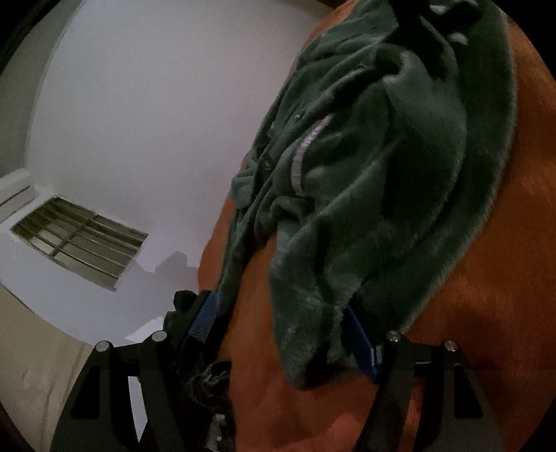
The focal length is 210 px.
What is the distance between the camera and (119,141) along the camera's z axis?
0.912 m

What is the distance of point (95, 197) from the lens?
1.023m

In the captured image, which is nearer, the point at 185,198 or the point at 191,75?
the point at 191,75

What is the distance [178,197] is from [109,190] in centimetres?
49.5

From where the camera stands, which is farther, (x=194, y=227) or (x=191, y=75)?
(x=194, y=227)

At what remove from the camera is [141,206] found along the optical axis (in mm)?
1131

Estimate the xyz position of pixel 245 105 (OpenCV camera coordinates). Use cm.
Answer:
(-16.9, -67.8, 98.6)

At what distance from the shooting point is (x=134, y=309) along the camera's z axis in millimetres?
826

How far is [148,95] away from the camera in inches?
32.89

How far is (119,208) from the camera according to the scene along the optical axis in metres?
1.099

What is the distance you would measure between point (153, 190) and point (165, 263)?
45.8 centimetres

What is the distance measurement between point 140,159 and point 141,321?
876 mm

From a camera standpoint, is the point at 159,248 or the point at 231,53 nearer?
the point at 231,53

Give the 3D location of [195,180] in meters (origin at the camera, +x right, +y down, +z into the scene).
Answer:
(-0.472, -0.302, 1.142)

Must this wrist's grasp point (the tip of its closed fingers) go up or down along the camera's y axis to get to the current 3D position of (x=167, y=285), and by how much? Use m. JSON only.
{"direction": "down", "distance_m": 0.263}

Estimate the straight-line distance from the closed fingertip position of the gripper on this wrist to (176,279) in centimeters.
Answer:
122.4

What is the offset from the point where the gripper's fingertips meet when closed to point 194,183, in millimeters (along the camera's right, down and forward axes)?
(-480, -323, 1020)

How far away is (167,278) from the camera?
3.703 feet

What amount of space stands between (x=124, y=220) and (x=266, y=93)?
116.2cm

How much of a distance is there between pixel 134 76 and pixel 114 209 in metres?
0.843

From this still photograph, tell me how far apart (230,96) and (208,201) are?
61.9 centimetres

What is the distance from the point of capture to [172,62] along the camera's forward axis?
0.770 m

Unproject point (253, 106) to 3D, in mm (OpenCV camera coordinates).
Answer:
(-129, -674, 998)

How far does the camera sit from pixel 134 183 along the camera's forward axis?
1055mm
